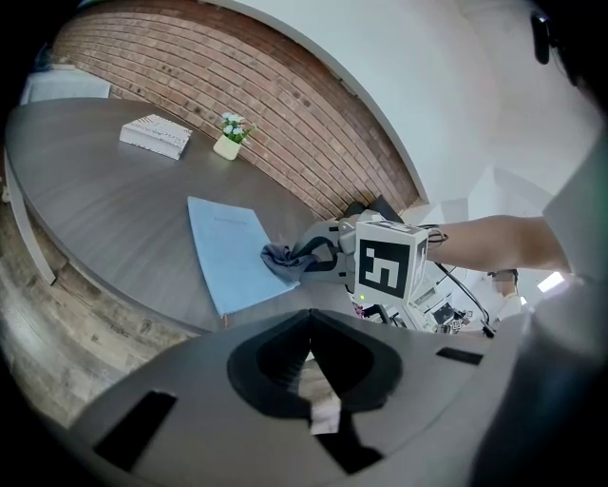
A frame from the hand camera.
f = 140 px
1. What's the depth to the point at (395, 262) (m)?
0.118 metres
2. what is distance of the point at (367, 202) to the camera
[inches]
38.6 inches
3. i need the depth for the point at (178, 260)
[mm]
142 millimetres
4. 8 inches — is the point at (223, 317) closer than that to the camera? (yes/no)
Yes
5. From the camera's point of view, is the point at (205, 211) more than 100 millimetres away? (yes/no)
Yes
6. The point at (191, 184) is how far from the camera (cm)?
25.2 centimetres
